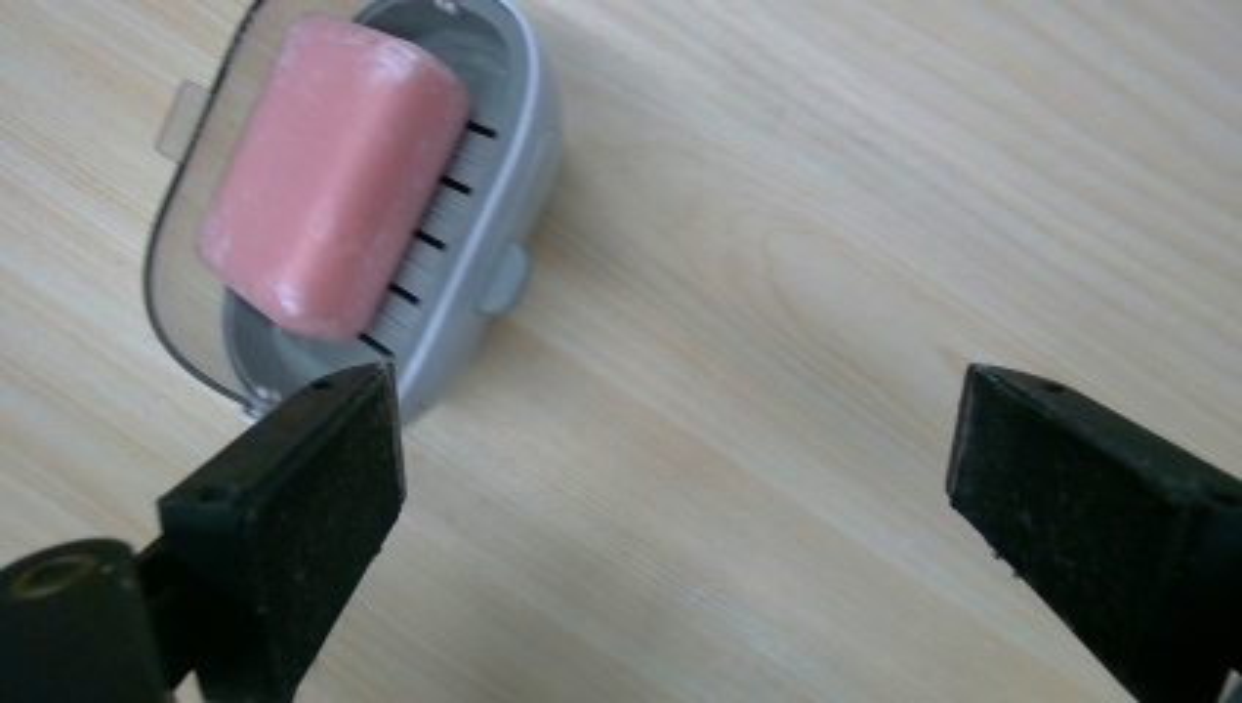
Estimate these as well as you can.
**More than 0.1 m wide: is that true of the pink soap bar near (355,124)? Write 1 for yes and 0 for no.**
0

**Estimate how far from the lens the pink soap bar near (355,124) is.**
About 15.9 cm.

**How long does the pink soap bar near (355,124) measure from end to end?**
About 7.7 cm.

